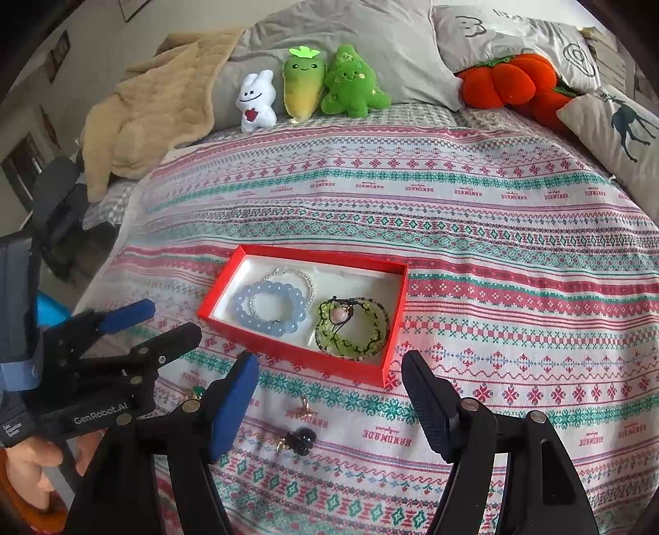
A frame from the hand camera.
What distance is point (313,400) from the camera at, in cm? Round it. Answer in a sentence. -> Point (313,400) appears at a camera distance of 21 cm.
What distance is point (271,310) from the camera at, in cm? Round it. Answer in a sentence. -> Point (271,310) appears at a camera distance of 23 cm.
What distance is point (325,350) from the camera at, in cm? Round it. Answer in a sentence. -> Point (325,350) appears at a camera distance of 20 cm.
What distance is point (265,99) from the camera at, in cm? Round it. Answer in a sentence. -> Point (265,99) appears at a camera distance of 52 cm.
